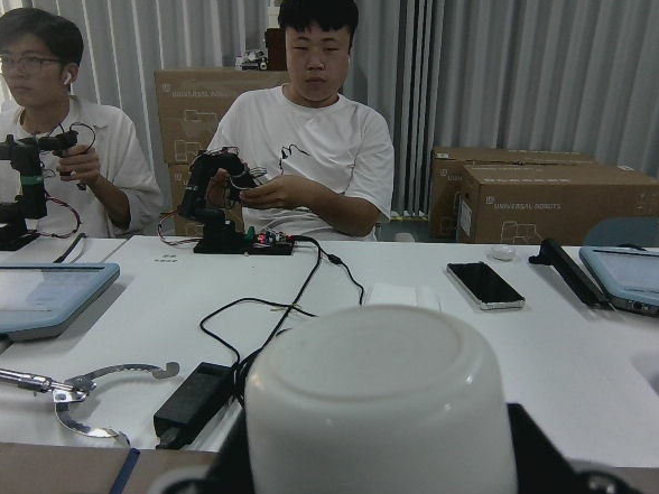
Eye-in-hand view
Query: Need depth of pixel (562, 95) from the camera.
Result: approximately 3.1 metres
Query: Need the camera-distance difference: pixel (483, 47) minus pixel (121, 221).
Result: approximately 1.6 metres
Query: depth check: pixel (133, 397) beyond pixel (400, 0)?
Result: no
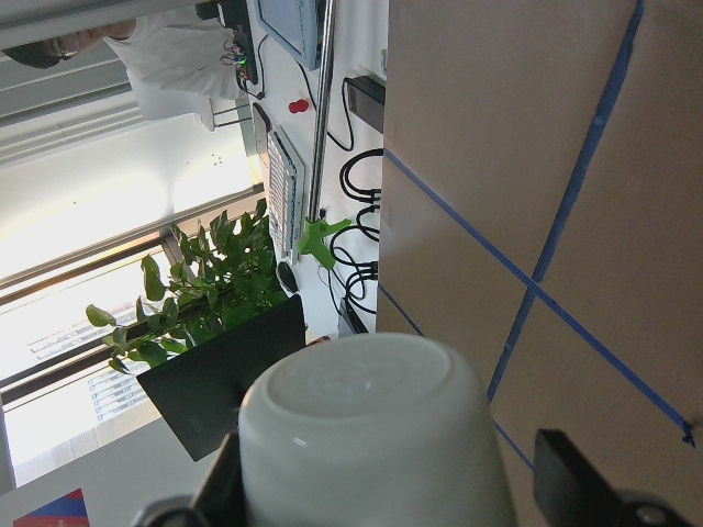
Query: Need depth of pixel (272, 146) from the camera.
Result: approximately 1.1 metres
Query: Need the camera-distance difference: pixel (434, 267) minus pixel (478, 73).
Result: approximately 0.2 metres
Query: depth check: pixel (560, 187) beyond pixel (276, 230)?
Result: no
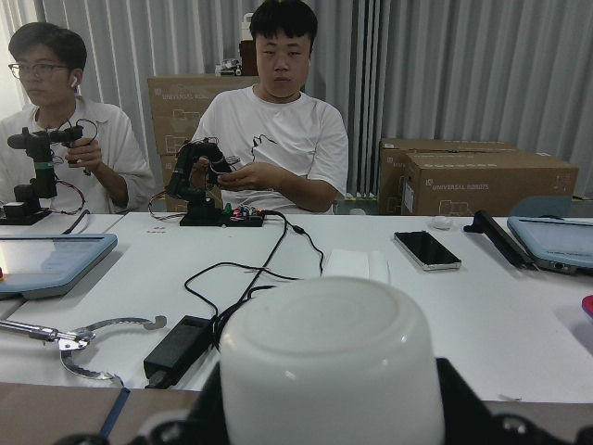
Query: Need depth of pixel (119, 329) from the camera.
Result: approximately 0.7 metres
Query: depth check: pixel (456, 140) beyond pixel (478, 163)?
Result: yes
